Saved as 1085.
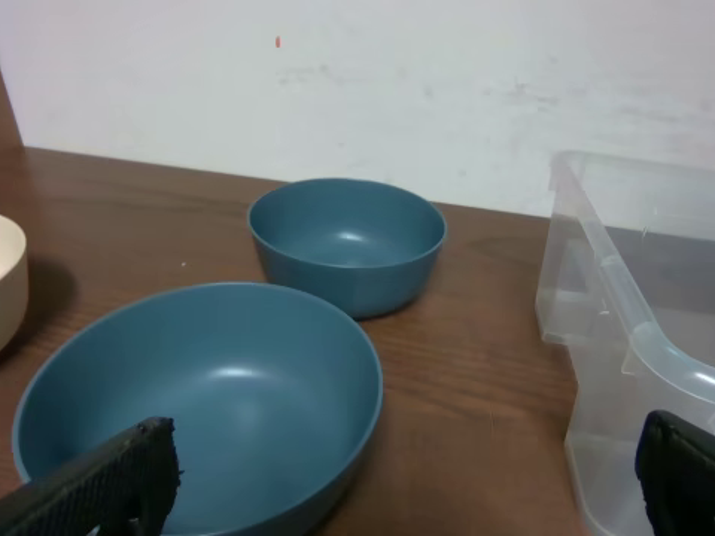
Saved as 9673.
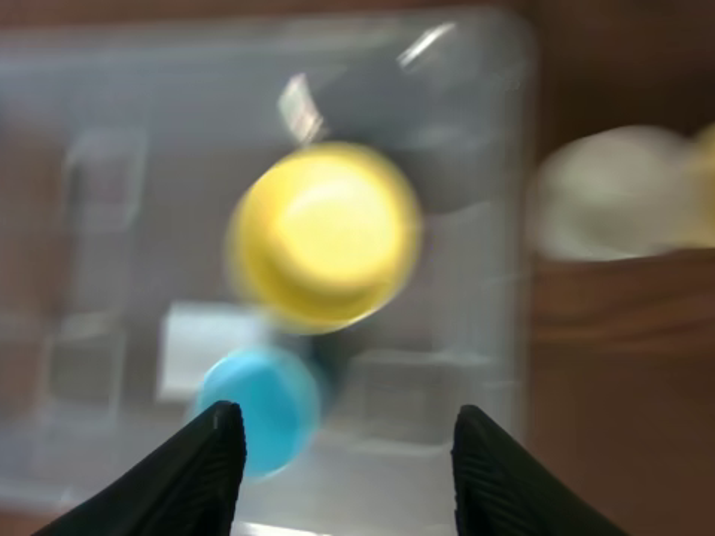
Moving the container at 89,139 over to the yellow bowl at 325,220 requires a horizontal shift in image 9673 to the right.
